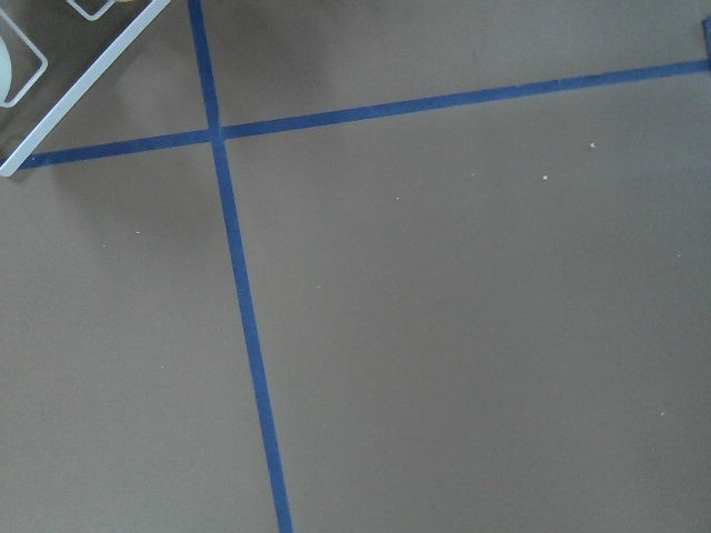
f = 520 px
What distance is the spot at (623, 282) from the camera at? About 40.2 centimetres
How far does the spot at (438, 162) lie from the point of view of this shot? About 39.4 centimetres
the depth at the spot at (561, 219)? About 40.0 centimetres
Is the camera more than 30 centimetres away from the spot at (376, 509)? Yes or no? Yes
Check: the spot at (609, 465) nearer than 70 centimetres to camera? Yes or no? Yes
